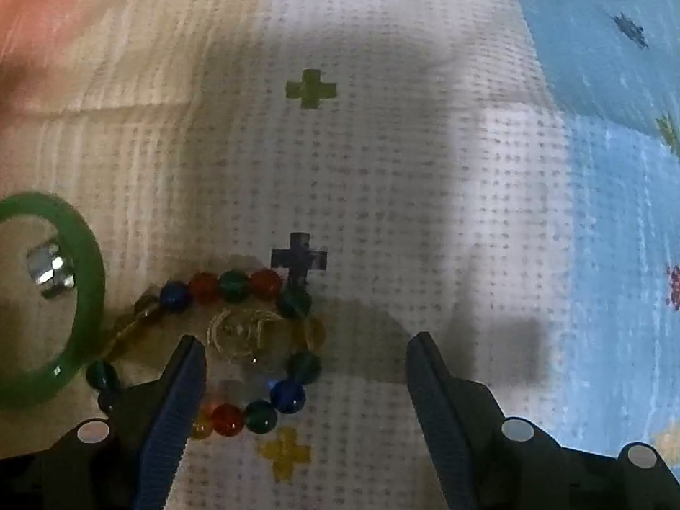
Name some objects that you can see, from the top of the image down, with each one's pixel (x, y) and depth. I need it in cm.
- silver ring: [49, 267]; 12.7 cm
- gold wire ring: [233, 334]; 12.2 cm
- colorful beaded bracelet: [236, 335]; 12.2 cm

